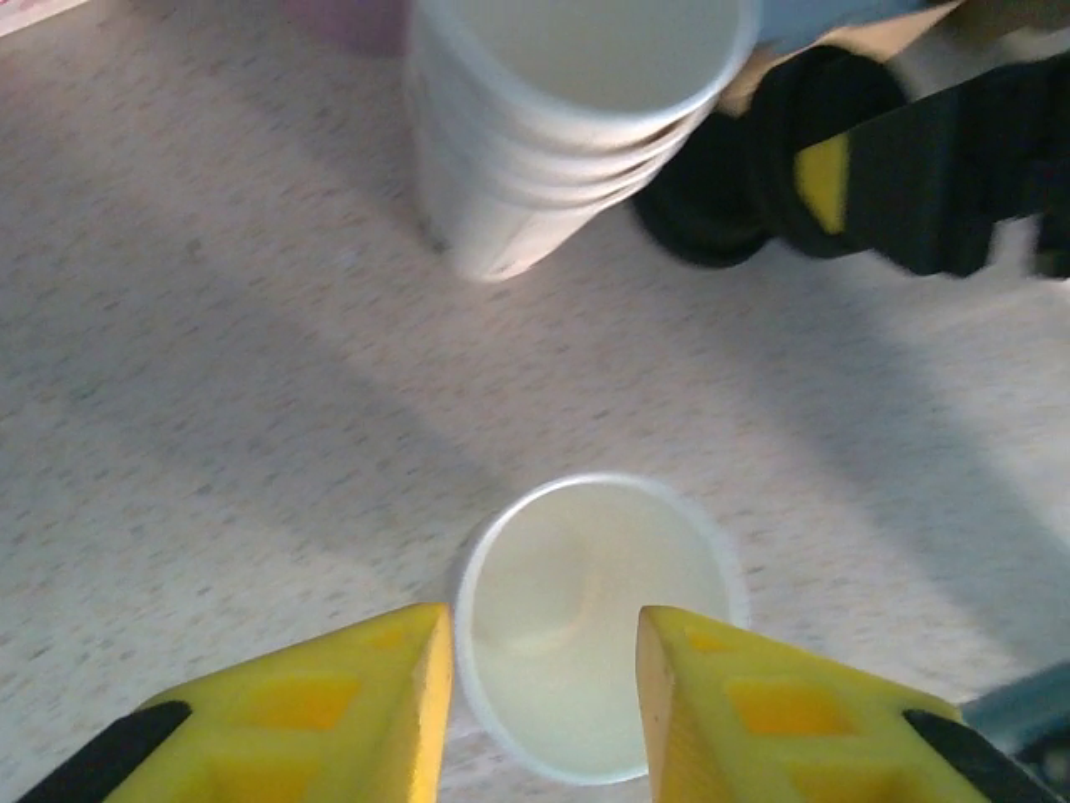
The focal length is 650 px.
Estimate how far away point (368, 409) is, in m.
0.288
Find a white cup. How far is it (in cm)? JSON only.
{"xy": [580, 74], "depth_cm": 16.9}
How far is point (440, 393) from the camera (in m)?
0.297
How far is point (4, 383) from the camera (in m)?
0.255
